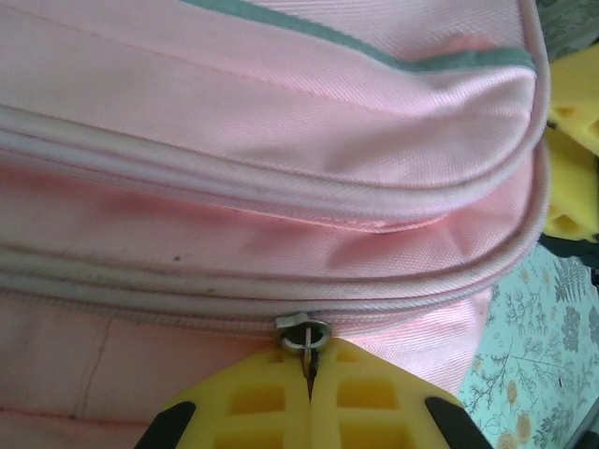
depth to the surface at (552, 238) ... 16.0cm
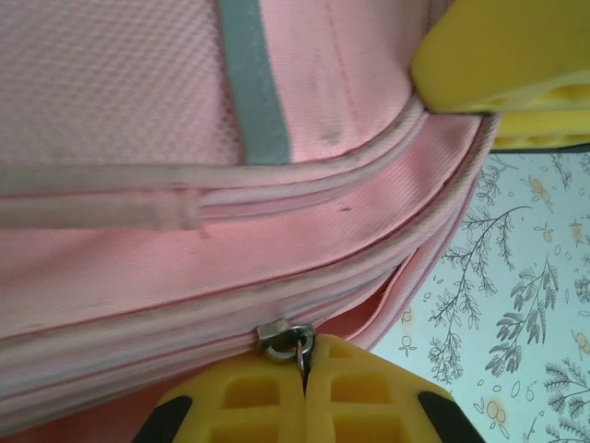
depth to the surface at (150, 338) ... 6.8cm
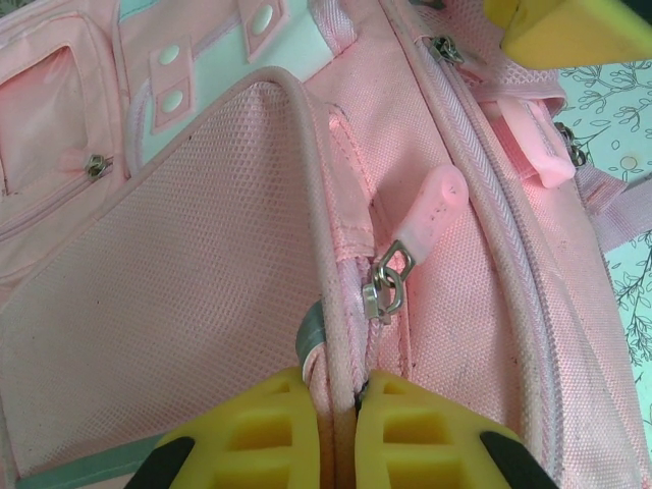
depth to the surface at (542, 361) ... 9.0cm
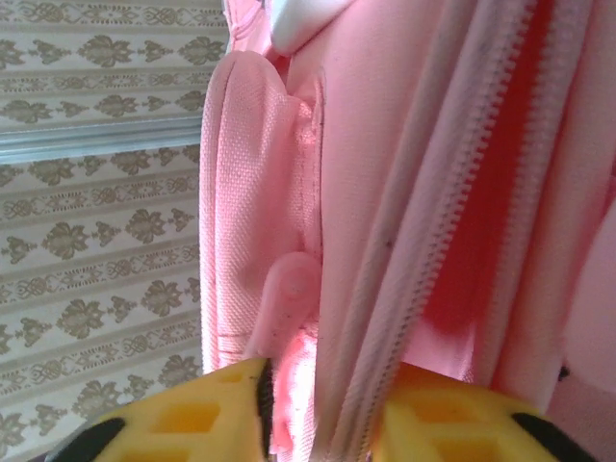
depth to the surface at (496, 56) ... 6.0cm
